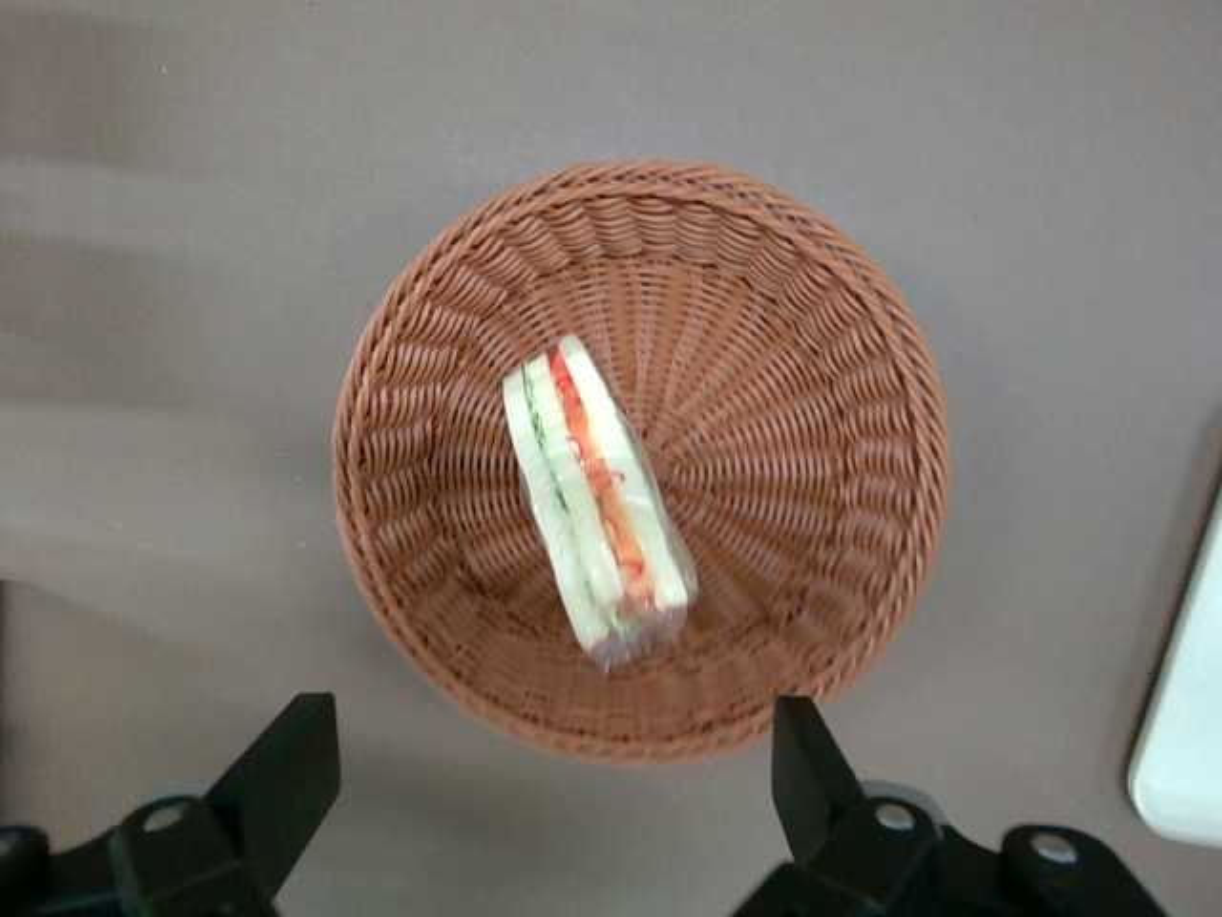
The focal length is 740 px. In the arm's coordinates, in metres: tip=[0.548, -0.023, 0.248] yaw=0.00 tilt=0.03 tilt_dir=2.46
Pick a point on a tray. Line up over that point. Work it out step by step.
Tray: pixel (1186, 726)
Going straight down, the gripper lands at: (590, 549)
Gap right in the picture ≈ 0.337 m
Gap up in the picture ≈ -0.137 m
Picture right, in the arm's axes = (cos(yaw), sin(yaw)) = (cos(0.00), sin(0.00)) = (1.000, 0.000)
Picture up, in the arm's axes = (-sin(yaw), cos(yaw)) = (0.000, 1.000)
Move = gap right * picture right + gap up * picture up = 0.337 * (1.000, 0.000) + (-0.137) * (0.000, 1.000) = (0.337, -0.137) m
Goal = tip + move = (0.548, -0.023) + (0.337, -0.137) = (0.885, -0.160) m
Distance to move = sqrt(0.337^2 + (-0.137)^2) = 0.364 m
Already lined up (within 0.02 m)? 0.364 >= 0.02, so no
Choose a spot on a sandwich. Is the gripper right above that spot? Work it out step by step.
Sandwich: pixel (594, 505)
Going straight down, the gripper lands at: (590, 549)
Gap right in the picture ≈ 0.002 m
Gap up in the picture ≈ 0.015 m
Picture right, in the arm's axes = (cos(yaw), sin(yaw)) = (cos(0.00), sin(0.00)) = (1.000, 0.000)
Picture up, in the arm's axes = (-sin(yaw), cos(yaw)) = (0.000, 1.000)
Move = gap right * picture right + gap up * picture up = 0.002 * (1.000, 0.000) + 0.015 * (0.000, 1.000) = (0.002, 0.015) m
Goal = tip + move = (0.548, -0.023) + (0.002, 0.015) = (0.550, -0.008) m
Distance to move = sqrt(0.002^2 + 0.015^2) = 0.015 m
Lined up (within 0.02 m)? 0.015 < 0.02, so yes
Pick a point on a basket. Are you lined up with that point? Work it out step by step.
Basket: pixel (802, 383)
Going straight down, the gripper lands at: (590, 549)
Gap right in the picture ≈ 0.106 m
Gap up in the picture ≈ 0.062 m
Picture right, in the arm's axes = (cos(yaw), sin(yaw)) = (cos(0.00), sin(0.00)) = (1.000, 0.000)
Picture up, in the arm's axes = (-sin(yaw), cos(yaw)) = (0.000, 1.000)
Move = gap right * picture right + gap up * picture up = 0.106 * (1.000, 0.000) + 0.062 * (0.000, 1.000) = (0.106, 0.062) m
Goal = tip + move = (0.548, -0.023) + (0.106, 0.062) = (0.654, 0.039) m
Distance to move = sqrt(0.106^2 + 0.062^2) = 0.123 m
Lined up (within 0.02 m)? 0.123 >= 0.02, so no
